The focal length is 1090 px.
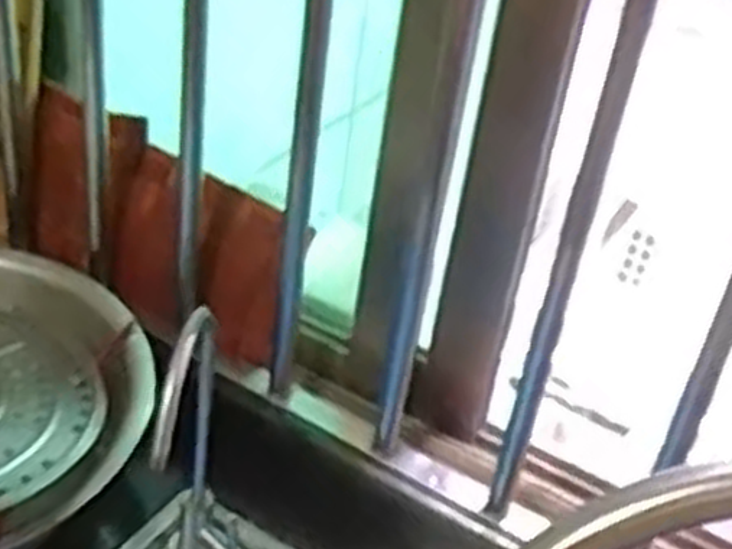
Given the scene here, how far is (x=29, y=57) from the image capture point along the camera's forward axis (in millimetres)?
915

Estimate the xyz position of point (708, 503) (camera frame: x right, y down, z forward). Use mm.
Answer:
(134, 90, 436)

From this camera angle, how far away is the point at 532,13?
732mm

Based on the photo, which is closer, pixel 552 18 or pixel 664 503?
pixel 664 503

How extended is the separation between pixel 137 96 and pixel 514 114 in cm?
30.9

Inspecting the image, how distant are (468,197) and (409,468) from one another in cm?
21.1

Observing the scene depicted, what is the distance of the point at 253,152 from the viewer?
86.0cm

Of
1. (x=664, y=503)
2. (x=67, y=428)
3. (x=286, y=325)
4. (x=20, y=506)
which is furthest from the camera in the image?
(x=286, y=325)

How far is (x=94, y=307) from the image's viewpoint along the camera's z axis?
2.884ft

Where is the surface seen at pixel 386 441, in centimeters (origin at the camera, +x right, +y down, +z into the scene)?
(1.5, 12.8, 84.2)

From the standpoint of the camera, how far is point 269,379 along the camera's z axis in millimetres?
880

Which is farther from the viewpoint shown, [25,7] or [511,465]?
[25,7]

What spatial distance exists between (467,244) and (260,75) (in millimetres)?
201

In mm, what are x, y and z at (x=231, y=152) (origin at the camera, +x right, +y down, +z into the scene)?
(-106, -96, 854)

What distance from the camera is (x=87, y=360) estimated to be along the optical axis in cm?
83.9

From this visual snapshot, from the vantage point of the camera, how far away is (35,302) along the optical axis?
0.89 m

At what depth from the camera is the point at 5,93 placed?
36.77 inches

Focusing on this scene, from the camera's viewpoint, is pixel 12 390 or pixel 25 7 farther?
pixel 25 7

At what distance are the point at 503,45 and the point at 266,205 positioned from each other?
25.0 cm

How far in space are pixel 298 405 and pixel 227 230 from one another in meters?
0.16

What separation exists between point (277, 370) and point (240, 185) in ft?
0.50

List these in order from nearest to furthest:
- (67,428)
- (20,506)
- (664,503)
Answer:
(664,503) < (20,506) < (67,428)

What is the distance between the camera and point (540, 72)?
75.5 cm
